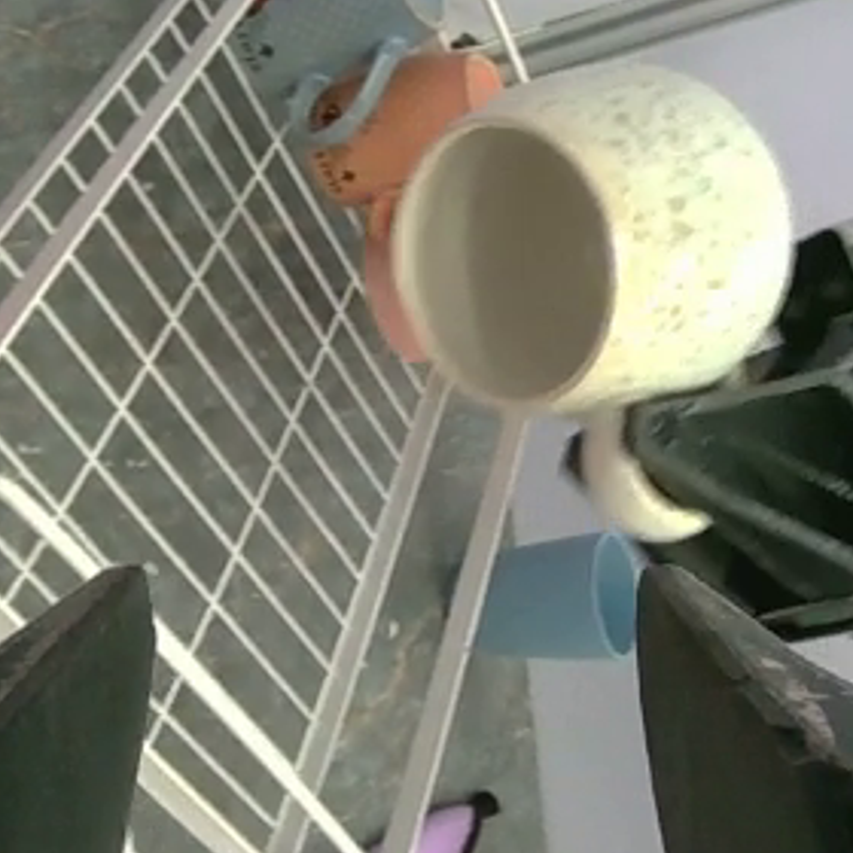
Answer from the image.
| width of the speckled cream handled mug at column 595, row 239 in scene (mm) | 102 |
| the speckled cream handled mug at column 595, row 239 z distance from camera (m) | 0.30 |
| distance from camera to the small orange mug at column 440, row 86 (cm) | 56 |
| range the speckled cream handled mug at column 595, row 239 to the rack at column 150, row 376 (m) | 0.27 |
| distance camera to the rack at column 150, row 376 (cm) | 51 |
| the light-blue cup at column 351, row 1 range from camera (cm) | 52 |
